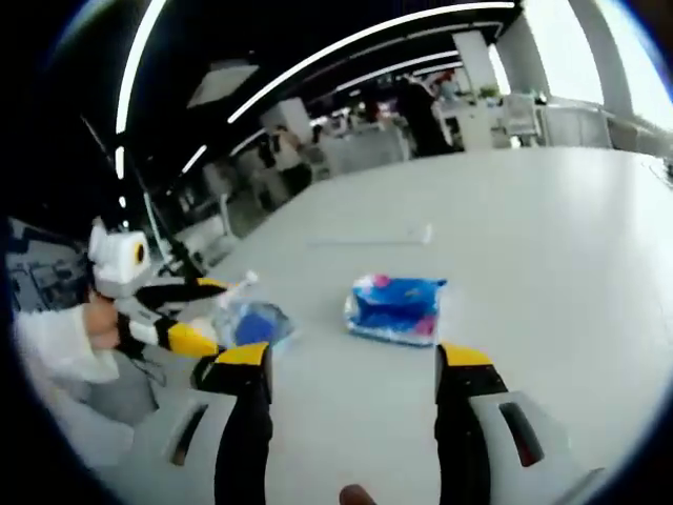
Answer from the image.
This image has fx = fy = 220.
Estimate how far from the lens the surface at (378, 68) is. Approx. 3611 mm.
Can you estimate how far the surface at (378, 68) is from the surface at (321, 195)? Approx. 4491 mm.
How much distance separates the camera from the surface at (407, 119)? Approx. 2422 mm.
How far back from the lens is the surface at (287, 282)? Approx. 476 mm.
From the camera's viewpoint, is the surface at (321, 195) closer in than the surface at (530, 173)? Answer yes or no. No.
So how far away from us is the surface at (425, 229) in this picture? Approx. 444 mm.
